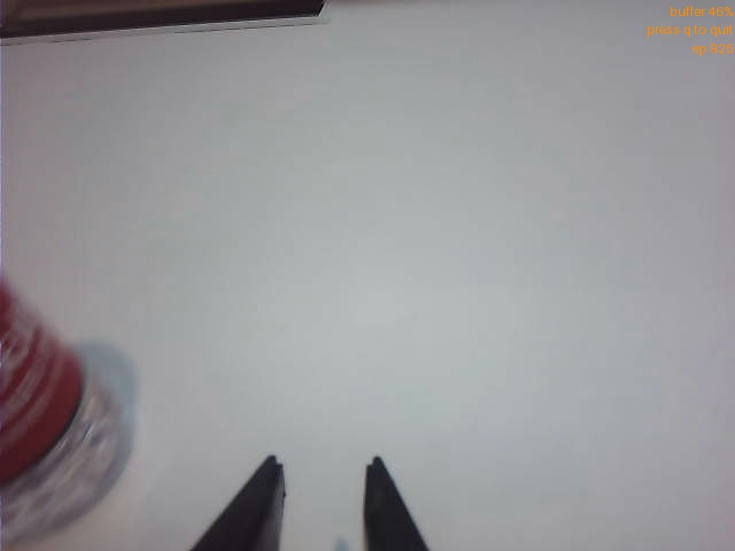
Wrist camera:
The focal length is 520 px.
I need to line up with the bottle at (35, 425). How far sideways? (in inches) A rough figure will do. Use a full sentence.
To line the gripper up with the bottle at (35, 425), it needs to move 4 inches to the left.
